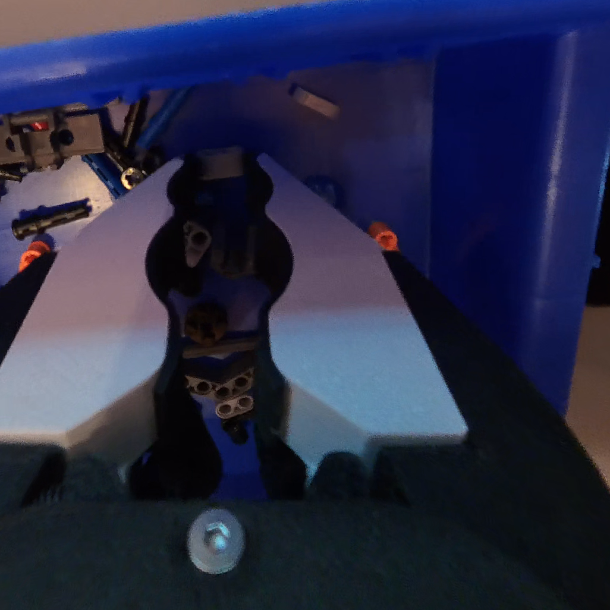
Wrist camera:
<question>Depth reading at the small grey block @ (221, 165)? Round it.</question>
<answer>5 in</answer>
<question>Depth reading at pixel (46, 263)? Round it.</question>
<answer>3 in</answer>
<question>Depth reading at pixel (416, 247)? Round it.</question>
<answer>7 in</answer>
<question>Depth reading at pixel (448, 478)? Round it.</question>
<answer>3 in</answer>
